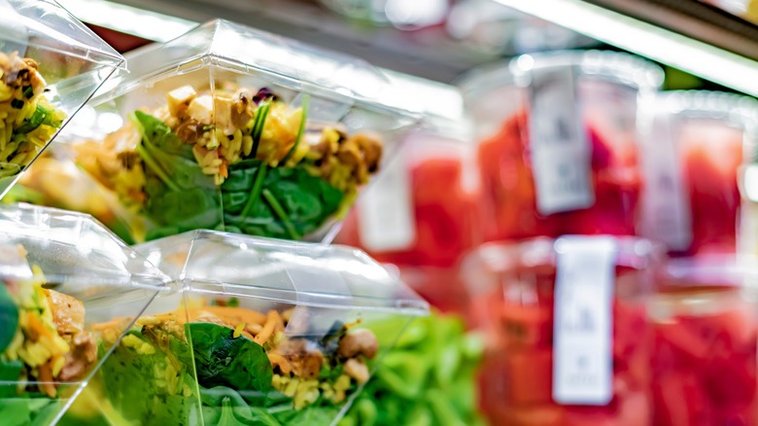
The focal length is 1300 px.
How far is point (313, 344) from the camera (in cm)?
60.9
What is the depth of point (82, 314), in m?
0.565
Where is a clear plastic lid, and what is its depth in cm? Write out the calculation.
Pixel: (239, 134)
Edge pixels: (67, 137), (414, 125)
Size in the image = √((414 − 67)² + (137 − 125)²) = 347 px
Real size ≈ 17.0 cm
Depth = focal length × real size ÷ size in the image = 1300 × 17.0 ÷ 347 = 63.7 cm
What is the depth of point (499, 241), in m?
0.874
